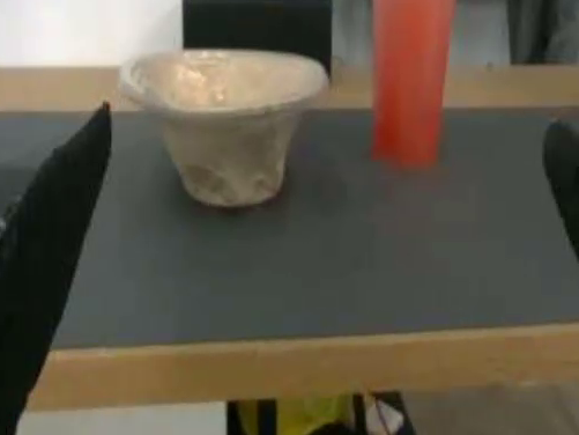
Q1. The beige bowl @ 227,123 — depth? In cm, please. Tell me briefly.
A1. The camera sees the beige bowl @ 227,123 at a depth of 33.7 centimeters.

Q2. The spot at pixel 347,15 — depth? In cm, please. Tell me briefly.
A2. The camera sees the spot at pixel 347,15 at a depth of 294.1 centimeters.

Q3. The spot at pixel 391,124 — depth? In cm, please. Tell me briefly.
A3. The camera sees the spot at pixel 391,124 at a depth of 47.8 centimeters.

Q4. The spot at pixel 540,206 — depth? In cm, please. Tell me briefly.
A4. The camera sees the spot at pixel 540,206 at a depth of 41.9 centimeters.

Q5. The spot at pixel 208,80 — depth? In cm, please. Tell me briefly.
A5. The camera sees the spot at pixel 208,80 at a depth of 50.3 centimeters.

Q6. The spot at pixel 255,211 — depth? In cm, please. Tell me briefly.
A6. The camera sees the spot at pixel 255,211 at a depth of 40.8 centimeters.

